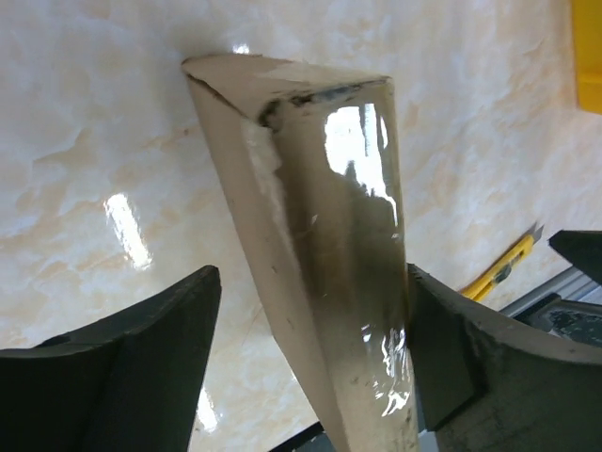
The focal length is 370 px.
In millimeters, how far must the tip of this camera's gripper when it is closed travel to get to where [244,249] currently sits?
92

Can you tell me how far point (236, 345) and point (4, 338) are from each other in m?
0.138

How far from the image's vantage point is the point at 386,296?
0.372 feet

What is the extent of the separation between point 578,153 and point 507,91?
0.168 m

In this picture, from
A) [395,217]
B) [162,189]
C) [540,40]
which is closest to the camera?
[395,217]

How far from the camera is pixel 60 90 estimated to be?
16.3 centimetres

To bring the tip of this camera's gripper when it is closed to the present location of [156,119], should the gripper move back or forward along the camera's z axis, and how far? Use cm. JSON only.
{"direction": "forward", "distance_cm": 3.8}

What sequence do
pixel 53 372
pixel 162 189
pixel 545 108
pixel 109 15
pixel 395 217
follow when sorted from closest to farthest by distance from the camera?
pixel 53 372 < pixel 395 217 < pixel 109 15 < pixel 162 189 < pixel 545 108

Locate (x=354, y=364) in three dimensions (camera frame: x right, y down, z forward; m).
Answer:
(0.016, 0.045, 0.120)

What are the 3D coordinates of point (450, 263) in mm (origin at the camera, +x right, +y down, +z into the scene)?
(145, 37, 368)

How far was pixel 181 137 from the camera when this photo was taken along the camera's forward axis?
0.196 meters

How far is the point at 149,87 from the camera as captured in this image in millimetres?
179

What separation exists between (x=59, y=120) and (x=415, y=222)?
0.260 m

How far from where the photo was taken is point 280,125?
8.1 centimetres

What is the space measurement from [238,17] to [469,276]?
0.339m

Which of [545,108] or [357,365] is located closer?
[357,365]

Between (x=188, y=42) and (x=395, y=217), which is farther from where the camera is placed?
(x=188, y=42)

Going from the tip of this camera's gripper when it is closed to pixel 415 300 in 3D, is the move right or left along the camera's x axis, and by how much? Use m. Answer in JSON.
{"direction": "right", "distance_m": 0.036}

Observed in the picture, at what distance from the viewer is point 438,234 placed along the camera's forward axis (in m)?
0.339

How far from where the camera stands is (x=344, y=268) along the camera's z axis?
101mm

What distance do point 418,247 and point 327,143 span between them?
0.268 meters

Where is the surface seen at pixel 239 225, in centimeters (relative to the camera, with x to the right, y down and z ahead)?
(-3.8, -0.1, 21.2)

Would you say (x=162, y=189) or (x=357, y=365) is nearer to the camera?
(x=357, y=365)

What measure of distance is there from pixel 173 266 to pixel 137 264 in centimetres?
2.0

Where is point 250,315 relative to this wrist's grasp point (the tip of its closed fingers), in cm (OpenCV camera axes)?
(-4.1, 4.6, 11.9)

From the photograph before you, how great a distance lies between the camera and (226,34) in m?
0.187

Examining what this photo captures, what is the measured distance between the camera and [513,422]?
0.067 meters
